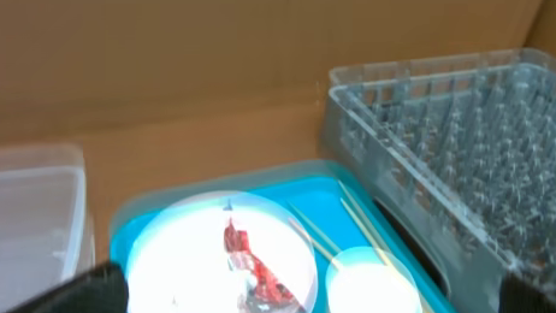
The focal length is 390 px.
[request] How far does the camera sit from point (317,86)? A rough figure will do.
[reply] 29 inches
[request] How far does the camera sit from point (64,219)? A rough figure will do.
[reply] 17 inches
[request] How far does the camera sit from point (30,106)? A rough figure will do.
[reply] 24 inches
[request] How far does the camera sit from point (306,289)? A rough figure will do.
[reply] 16 inches
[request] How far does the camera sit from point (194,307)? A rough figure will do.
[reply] 15 inches
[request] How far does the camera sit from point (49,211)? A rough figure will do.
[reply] 17 inches
